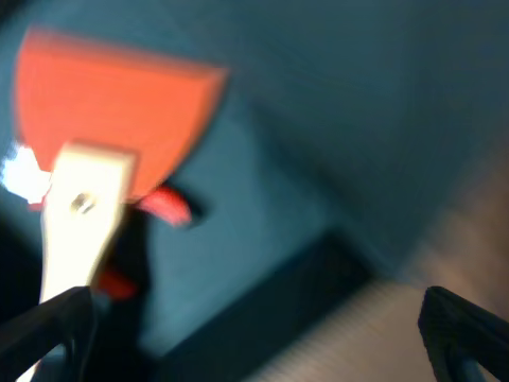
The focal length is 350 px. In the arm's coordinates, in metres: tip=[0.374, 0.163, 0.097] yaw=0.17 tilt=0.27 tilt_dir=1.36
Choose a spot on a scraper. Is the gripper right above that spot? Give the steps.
Scraper: pixel (120, 106)
Spot straight below the gripper: (236, 215)
Error right in the picture ≈ -0.058 m
Error up in the picture ≈ 0.062 m
Picture right, in the arm's axes = (cos(yaw), sin(yaw)) = (cos(0.17), sin(0.17)) = (0.986, 0.169)
Picture up, in the arm's axes = (-sin(yaw), cos(yaw)) = (-0.169, 0.986)
Move = error right · picture right + error up · picture up = -0.058 · (0.986, 0.169) + 0.062 · (-0.169, 0.986) = (-0.068, 0.051) m
Target = tip + move = (0.374, 0.163) + (-0.068, 0.051) = (0.306, 0.214) m
Distance to move = √((-0.068)² + 0.051²) = 0.085 m
Lined up (within 0.02 m)? 0.085 ≥ 0.02, so no
